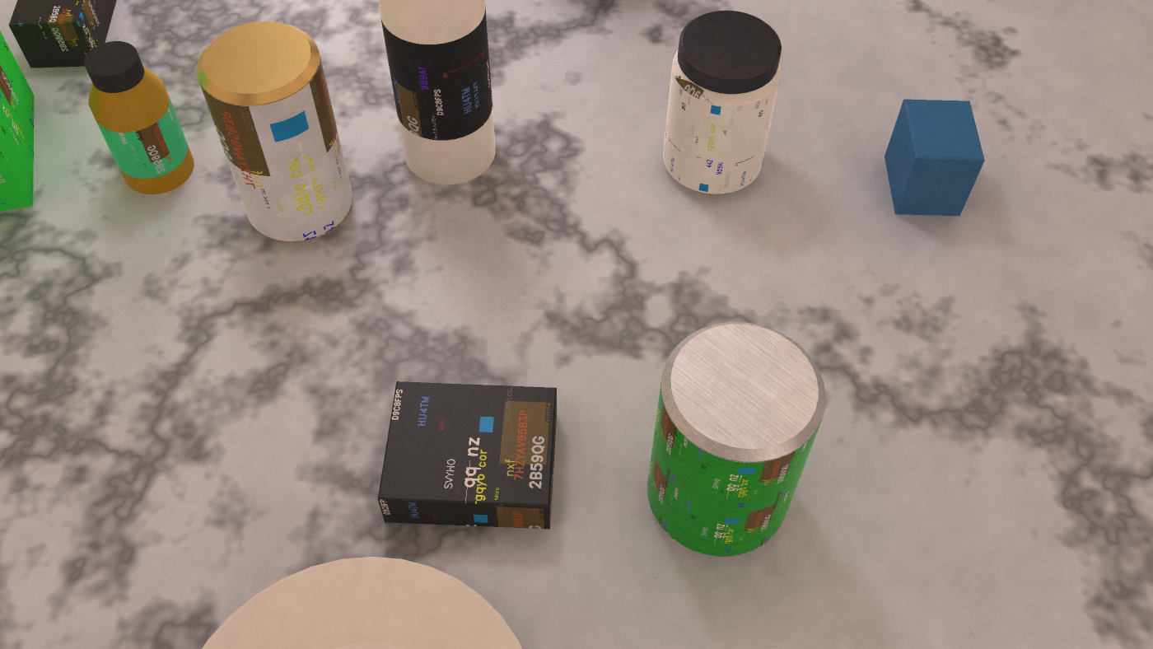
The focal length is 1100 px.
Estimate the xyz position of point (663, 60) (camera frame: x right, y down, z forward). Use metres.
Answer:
(0.061, -0.186, 0.777)

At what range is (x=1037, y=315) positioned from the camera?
652 mm

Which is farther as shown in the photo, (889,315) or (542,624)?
(889,315)

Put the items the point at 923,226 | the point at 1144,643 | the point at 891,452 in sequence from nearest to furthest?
the point at 1144,643 < the point at 891,452 < the point at 923,226

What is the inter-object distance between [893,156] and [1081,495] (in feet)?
0.787

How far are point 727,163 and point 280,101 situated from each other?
0.874 feet

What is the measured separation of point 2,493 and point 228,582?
0.137 m

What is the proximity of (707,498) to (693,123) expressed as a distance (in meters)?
0.248

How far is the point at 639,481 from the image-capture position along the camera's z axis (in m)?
0.587

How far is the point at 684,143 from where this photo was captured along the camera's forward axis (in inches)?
26.50

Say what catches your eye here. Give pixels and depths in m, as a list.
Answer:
- box (469, 455): 0.563 m
- bottle (137, 119): 0.651 m

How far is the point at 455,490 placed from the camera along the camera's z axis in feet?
1.809

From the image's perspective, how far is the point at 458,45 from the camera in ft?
2.033

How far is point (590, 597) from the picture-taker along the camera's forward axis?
54.9 cm

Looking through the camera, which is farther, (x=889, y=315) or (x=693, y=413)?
(x=889, y=315)

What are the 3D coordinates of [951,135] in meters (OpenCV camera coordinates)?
(0.226, -0.114, 0.663)

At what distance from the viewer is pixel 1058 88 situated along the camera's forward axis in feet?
2.507

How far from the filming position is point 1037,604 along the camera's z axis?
1.803ft
